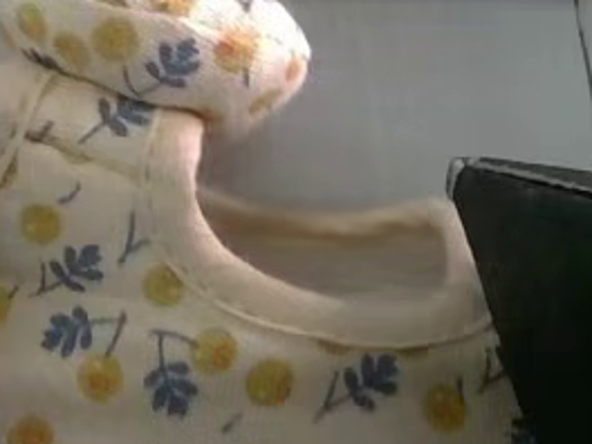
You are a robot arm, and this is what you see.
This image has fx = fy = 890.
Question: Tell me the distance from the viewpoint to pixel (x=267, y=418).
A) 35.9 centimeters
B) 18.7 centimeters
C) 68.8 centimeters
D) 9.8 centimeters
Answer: D

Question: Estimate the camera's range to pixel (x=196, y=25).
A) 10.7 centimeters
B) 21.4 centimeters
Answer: A

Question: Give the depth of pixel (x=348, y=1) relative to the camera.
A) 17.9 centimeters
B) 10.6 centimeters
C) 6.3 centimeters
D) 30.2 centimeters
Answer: A

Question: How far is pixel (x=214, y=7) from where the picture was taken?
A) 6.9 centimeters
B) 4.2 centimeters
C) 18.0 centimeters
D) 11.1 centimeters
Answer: D

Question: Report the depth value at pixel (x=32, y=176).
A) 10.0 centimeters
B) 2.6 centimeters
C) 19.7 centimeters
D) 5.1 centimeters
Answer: A

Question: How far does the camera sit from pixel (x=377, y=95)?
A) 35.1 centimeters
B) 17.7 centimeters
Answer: B

